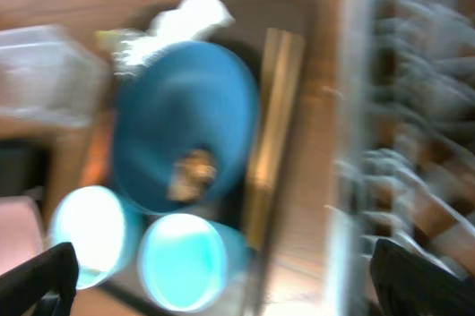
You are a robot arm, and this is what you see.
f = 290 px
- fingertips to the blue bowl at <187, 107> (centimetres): 30.8
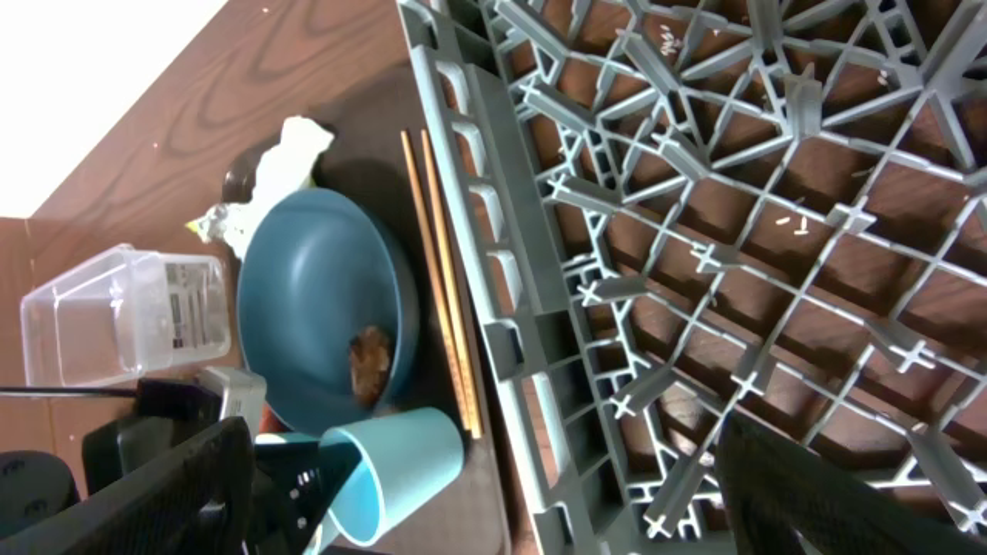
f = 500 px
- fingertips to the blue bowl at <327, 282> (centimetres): 39.7
